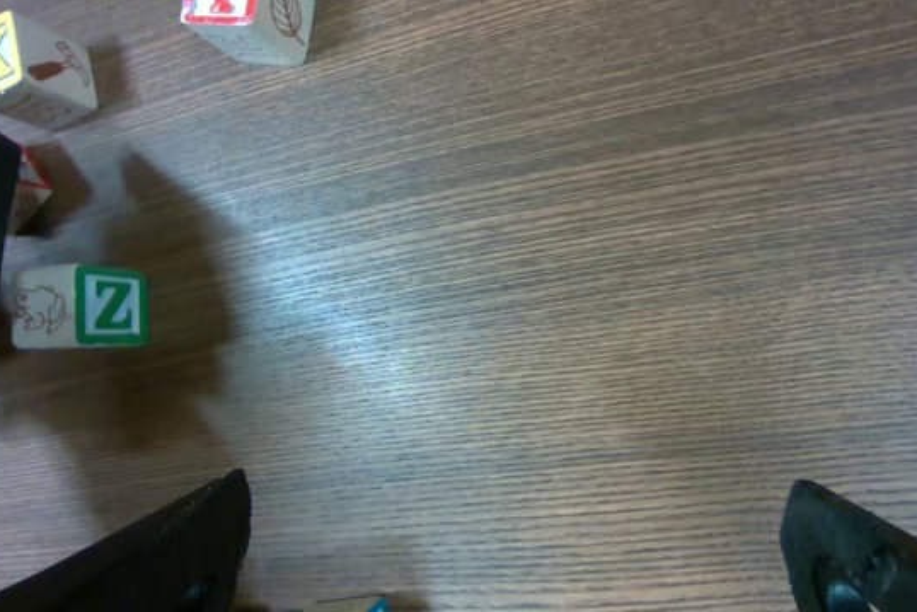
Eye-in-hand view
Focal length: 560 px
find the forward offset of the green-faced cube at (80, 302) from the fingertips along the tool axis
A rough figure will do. Around 0.11 metres forward.
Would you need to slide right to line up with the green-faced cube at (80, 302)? no
